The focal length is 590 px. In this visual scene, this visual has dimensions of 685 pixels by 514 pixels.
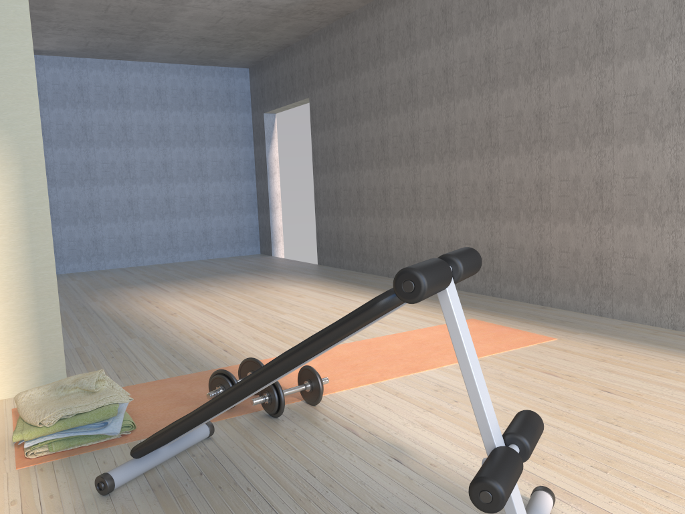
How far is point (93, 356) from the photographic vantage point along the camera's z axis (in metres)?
3.56

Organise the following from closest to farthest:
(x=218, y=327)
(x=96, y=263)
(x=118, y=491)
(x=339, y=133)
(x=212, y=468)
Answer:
(x=118, y=491)
(x=212, y=468)
(x=218, y=327)
(x=339, y=133)
(x=96, y=263)

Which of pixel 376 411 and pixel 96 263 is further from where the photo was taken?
pixel 96 263

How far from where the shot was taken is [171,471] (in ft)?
6.61

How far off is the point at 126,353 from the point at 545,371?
94.7 inches

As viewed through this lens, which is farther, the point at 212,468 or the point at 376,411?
the point at 376,411

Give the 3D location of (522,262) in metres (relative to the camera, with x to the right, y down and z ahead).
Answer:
(1.37, 0.04, 4.52)

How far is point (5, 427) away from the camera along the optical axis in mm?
2480

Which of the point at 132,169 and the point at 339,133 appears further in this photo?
the point at 132,169

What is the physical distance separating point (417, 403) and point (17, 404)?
160cm

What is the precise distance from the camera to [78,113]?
769 cm

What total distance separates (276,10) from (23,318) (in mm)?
4331

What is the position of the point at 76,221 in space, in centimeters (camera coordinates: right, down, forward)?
(-348, -47, 777)

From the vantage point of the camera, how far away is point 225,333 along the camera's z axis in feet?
13.1

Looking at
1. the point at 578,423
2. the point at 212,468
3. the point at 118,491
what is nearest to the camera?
the point at 118,491

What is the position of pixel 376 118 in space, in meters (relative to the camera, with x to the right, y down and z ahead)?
(0.35, -1.41, 6.03)

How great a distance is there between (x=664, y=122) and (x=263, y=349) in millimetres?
2705

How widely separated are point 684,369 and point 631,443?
99 centimetres

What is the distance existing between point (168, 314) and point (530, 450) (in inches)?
147

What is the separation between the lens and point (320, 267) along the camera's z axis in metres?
7.19

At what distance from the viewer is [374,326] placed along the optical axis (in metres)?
3.99

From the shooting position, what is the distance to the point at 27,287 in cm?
286

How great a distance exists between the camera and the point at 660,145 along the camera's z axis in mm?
3501
